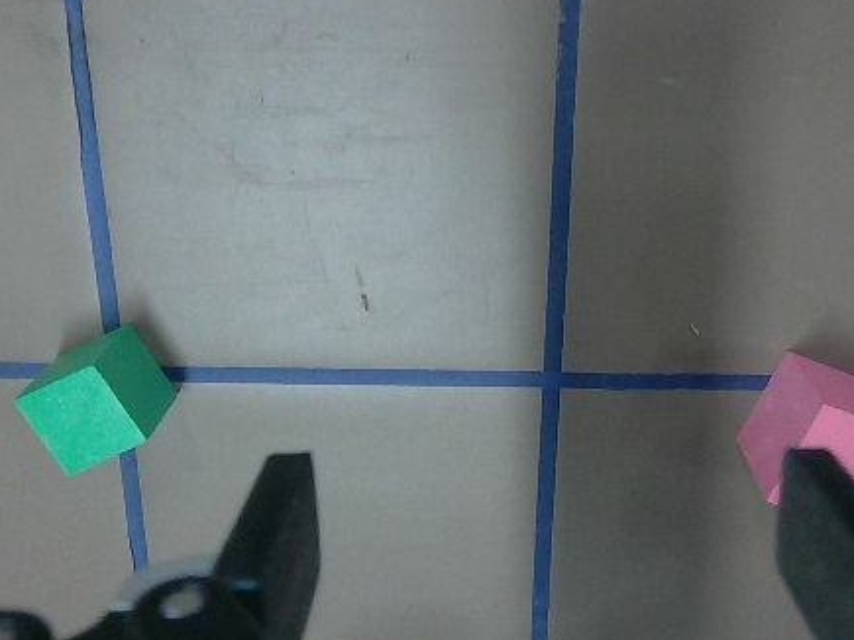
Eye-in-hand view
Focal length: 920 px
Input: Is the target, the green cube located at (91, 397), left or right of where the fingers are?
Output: left
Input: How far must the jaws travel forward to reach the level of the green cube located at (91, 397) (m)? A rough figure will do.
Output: 0.27 meters
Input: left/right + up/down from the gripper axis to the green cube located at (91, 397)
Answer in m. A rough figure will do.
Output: 0.21 meters left; 0.09 meters down
